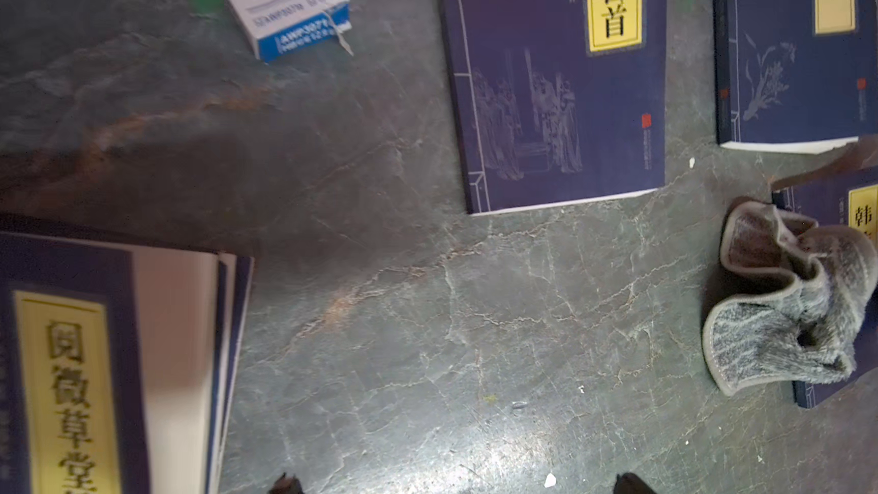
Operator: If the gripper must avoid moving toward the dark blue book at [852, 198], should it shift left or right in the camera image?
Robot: left
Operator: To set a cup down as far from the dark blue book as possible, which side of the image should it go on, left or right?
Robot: left
